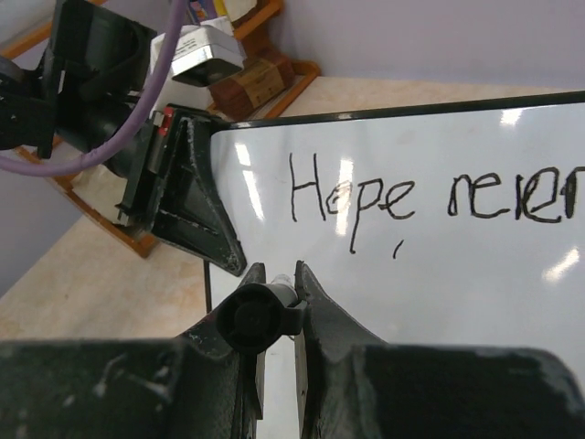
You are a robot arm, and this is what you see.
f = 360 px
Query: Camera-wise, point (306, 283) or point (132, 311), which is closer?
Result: Point (306, 283) is closer to the camera.
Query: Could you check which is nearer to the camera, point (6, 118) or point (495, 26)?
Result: Point (6, 118) is closer.
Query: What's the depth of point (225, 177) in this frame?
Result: It's about 10.9 inches away.
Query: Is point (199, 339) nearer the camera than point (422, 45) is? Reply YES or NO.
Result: YES
